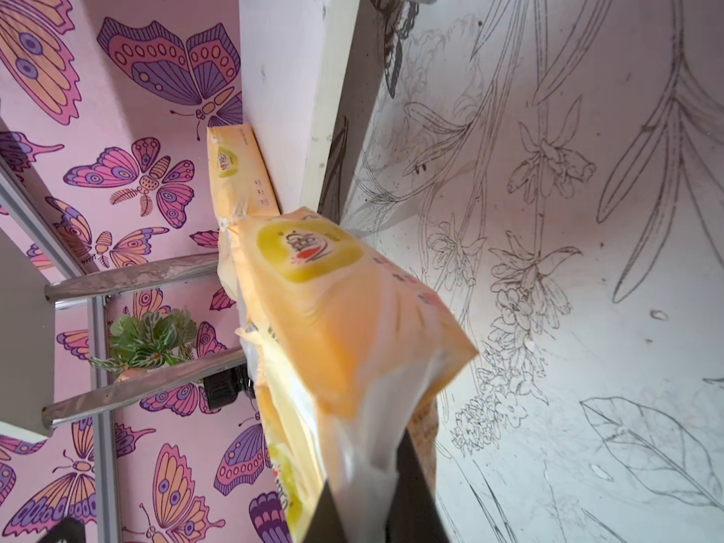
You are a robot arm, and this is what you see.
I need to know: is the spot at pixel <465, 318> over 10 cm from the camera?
yes
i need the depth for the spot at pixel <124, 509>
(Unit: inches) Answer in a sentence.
The distance from the camera to the spot at pixel <124, 509> is 27.7 in.
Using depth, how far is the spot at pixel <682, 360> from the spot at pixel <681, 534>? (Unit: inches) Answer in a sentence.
The distance from the spot at pixel <682, 360> to the spot at pixel <681, 534> is 2.5 in.
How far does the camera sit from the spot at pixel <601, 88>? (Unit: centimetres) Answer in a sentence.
Relative to the camera, the spot at pixel <601, 88> sits at a depth of 11.4 cm.
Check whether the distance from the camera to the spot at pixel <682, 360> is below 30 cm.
yes
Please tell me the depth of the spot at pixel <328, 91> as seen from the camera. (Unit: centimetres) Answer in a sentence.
Measured from the camera, the spot at pixel <328, 91> is 18.5 cm away.
